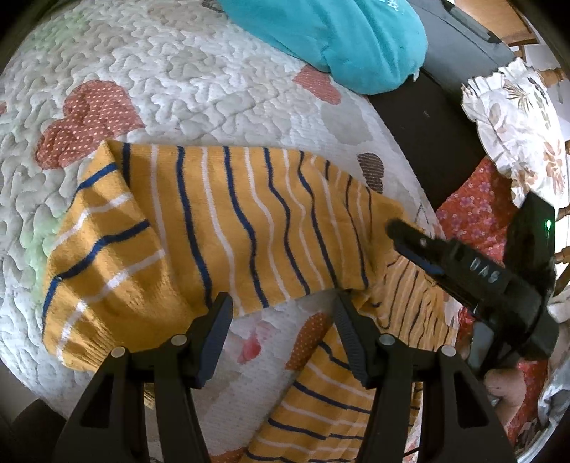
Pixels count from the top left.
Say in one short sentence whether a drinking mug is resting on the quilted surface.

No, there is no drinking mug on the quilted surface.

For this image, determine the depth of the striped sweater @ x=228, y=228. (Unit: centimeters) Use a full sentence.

Measured from the camera, the striped sweater @ x=228, y=228 is 15.5 cm away.

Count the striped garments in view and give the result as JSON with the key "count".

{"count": 1}

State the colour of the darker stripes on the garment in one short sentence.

The darker stripes are navy blue.

